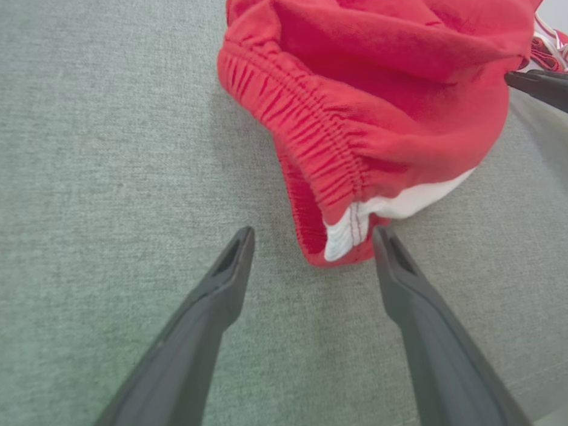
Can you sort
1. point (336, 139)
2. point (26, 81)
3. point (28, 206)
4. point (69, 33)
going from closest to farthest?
point (336, 139) < point (28, 206) < point (26, 81) < point (69, 33)

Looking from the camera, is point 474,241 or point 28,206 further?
point 474,241

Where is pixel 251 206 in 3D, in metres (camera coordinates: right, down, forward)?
(-0.014, -0.003, 0.128)

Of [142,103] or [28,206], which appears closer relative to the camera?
[28,206]

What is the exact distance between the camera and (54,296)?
0.099 meters

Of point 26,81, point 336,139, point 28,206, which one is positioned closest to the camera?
point 336,139

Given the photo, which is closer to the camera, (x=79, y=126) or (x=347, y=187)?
(x=347, y=187)

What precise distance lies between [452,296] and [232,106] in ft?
0.474

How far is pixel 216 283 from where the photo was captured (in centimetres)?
8.2

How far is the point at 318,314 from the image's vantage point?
4.53 inches

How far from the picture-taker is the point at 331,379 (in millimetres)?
106

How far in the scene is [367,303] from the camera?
12.1 cm

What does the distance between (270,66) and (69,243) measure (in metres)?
0.092

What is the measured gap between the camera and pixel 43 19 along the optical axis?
0.524ft

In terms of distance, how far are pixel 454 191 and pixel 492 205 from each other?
0.028 meters

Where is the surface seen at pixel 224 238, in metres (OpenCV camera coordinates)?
(-0.023, 0.010, 0.119)

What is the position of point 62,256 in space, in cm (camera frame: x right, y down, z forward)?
(-7.6, 1.5, 10.5)

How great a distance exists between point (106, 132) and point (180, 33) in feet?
0.280

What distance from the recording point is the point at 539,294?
0.146 meters

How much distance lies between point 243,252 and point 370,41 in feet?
0.288

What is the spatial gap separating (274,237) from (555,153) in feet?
0.843

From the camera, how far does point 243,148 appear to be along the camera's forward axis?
142 millimetres

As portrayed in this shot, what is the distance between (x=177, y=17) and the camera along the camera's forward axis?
18.6cm
